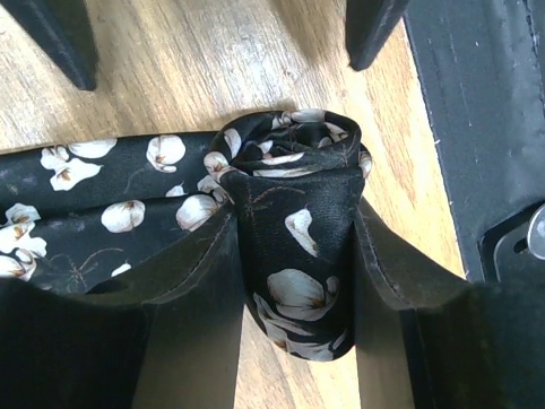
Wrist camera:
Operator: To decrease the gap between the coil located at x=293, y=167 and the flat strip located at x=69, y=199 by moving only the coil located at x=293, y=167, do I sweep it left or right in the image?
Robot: left
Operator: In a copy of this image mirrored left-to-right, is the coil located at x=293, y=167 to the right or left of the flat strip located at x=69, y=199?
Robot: left
